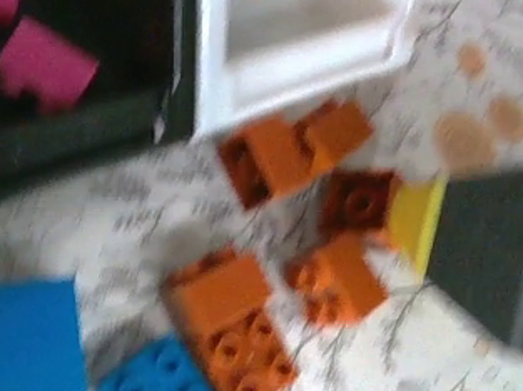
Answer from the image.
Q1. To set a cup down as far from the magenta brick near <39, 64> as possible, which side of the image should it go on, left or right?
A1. Right.

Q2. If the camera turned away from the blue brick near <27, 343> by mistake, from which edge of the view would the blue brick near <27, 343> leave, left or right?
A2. Left.

